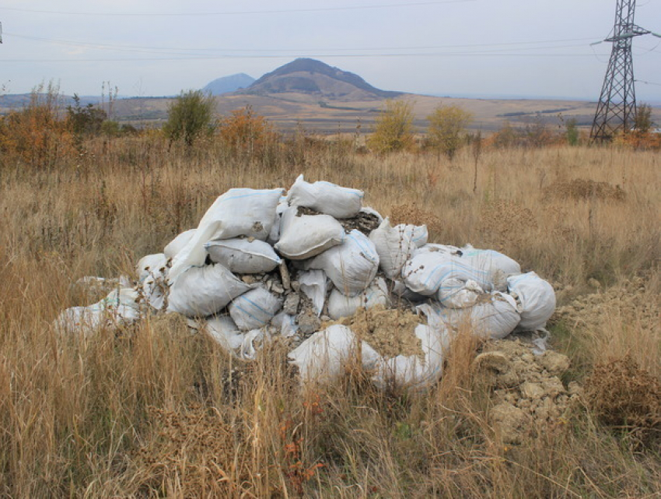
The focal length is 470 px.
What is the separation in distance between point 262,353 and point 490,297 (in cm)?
146

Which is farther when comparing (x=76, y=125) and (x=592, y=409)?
(x=76, y=125)

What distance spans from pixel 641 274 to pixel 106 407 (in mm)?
4230

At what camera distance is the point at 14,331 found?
244cm

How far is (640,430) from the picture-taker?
2.02m

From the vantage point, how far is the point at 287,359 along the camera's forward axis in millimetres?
2389

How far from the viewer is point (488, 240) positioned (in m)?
4.43

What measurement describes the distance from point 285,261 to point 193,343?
33.6 inches

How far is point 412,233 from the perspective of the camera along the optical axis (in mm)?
3492

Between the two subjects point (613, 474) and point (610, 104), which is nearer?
point (613, 474)

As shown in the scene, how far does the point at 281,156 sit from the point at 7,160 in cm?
370

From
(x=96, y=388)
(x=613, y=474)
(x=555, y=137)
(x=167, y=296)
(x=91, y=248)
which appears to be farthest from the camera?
(x=555, y=137)

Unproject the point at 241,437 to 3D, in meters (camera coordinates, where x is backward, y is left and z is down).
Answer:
(-1.79, 0.34, 0.71)

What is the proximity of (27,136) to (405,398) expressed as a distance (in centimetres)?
666

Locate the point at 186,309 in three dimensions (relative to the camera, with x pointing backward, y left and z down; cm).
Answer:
(-294, 90, 37)

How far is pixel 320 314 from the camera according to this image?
299 centimetres

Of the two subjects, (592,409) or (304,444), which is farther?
(592,409)

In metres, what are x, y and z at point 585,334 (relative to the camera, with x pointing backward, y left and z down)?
(-2.98, -1.61, 0.53)

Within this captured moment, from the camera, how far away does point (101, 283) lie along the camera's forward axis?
3303 millimetres

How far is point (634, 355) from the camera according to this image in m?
2.37

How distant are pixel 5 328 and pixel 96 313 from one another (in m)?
0.52

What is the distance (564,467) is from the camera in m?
1.71

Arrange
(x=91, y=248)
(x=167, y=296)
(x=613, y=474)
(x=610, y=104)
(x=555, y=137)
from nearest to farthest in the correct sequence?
(x=613, y=474) → (x=167, y=296) → (x=91, y=248) → (x=555, y=137) → (x=610, y=104)
